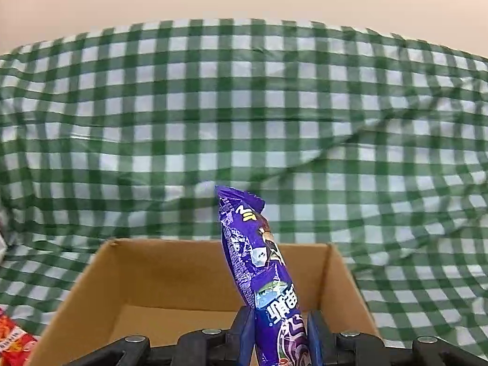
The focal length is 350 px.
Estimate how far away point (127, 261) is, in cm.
41.1
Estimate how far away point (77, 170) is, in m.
0.564
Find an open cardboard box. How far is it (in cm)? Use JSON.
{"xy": [173, 277], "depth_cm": 42.6}
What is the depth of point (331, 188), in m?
0.649
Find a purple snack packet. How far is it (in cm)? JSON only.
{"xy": [267, 281], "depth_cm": 14.9}
